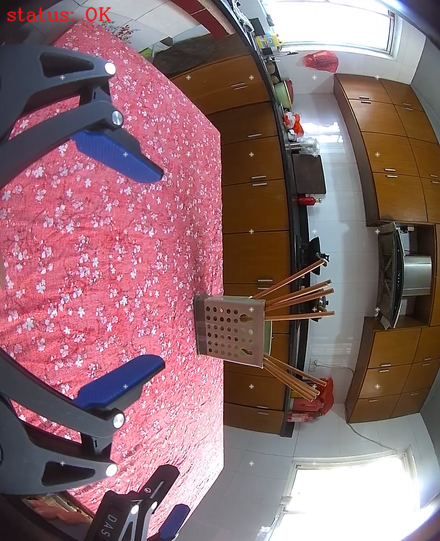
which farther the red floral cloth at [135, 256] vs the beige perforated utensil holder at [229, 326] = beige perforated utensil holder
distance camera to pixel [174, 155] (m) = 0.34
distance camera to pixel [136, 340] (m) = 0.27
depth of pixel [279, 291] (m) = 1.47
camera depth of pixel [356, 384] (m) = 1.57
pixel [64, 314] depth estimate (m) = 0.17
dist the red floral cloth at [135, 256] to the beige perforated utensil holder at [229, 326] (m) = 0.22
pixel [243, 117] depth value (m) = 1.41
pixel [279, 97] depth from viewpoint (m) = 1.46
